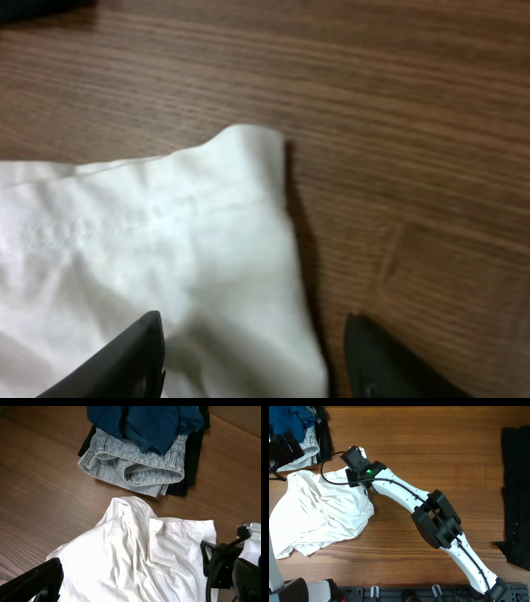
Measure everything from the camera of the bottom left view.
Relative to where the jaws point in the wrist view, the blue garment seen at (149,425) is 5.8 centimetres up.
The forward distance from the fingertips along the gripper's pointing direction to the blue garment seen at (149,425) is 31.0 centimetres.
